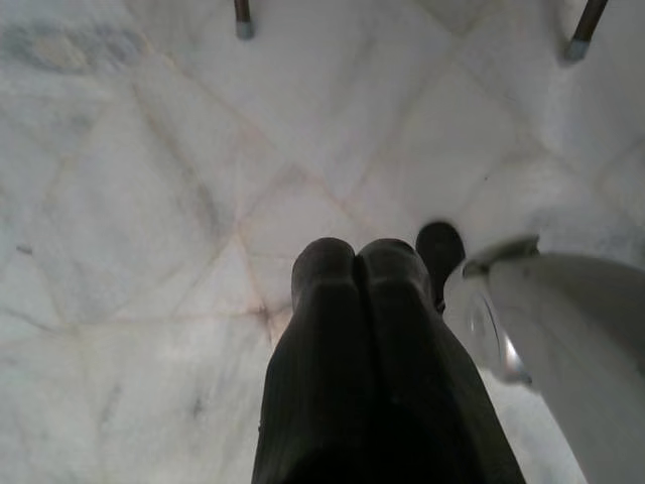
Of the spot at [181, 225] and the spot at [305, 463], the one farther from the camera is the spot at [181, 225].
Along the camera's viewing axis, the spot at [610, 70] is 21.8 inches out.
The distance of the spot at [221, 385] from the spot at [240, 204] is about 11.9 inches.
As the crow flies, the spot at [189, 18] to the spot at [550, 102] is 21.2 inches.
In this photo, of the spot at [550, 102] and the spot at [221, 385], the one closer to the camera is the spot at [550, 102].
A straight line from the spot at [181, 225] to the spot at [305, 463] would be 25.2 inches long.
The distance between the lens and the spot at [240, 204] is 25.4 inches.
